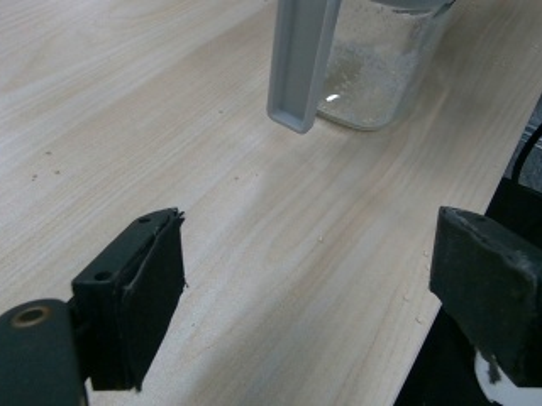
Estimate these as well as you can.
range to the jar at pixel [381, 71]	166 mm.
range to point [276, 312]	141 mm.
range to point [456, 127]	206 mm.
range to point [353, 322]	140 mm.
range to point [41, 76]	212 mm.
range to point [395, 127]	203 mm.
